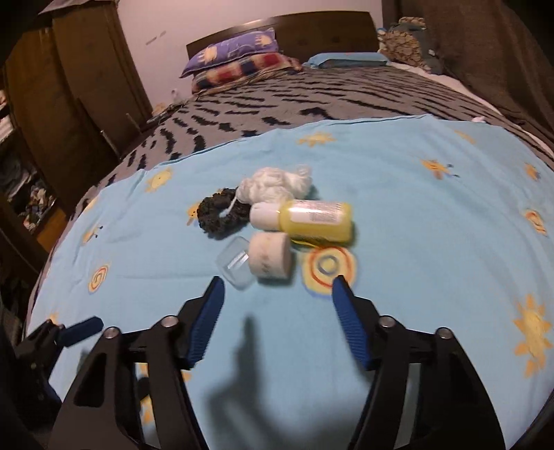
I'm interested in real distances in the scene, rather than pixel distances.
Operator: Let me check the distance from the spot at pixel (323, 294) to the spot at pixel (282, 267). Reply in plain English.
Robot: About 3.5 cm.
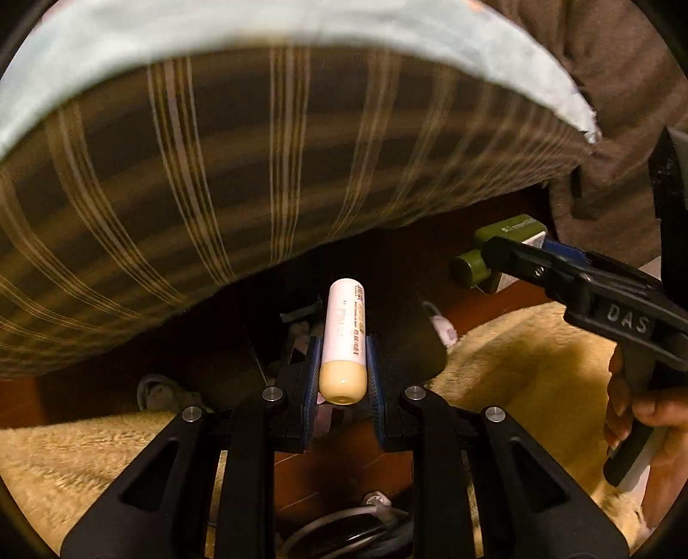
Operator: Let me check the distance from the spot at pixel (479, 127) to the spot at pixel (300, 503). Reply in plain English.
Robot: About 56.2 cm.
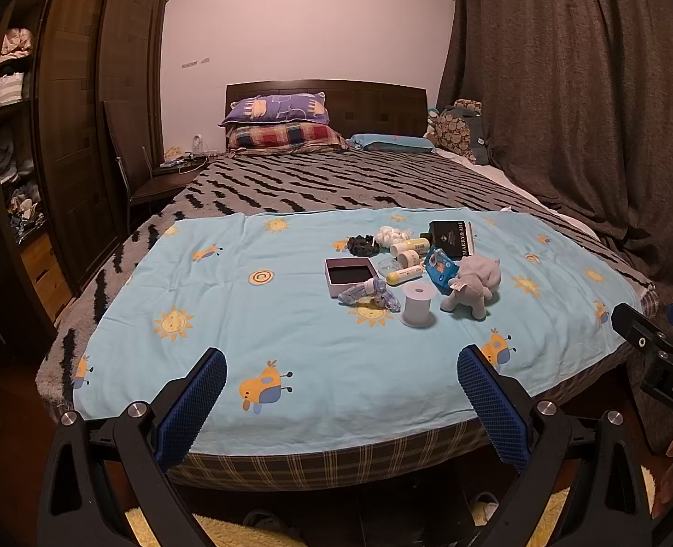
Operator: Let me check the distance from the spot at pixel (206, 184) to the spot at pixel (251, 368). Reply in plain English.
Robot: About 94.9 cm.
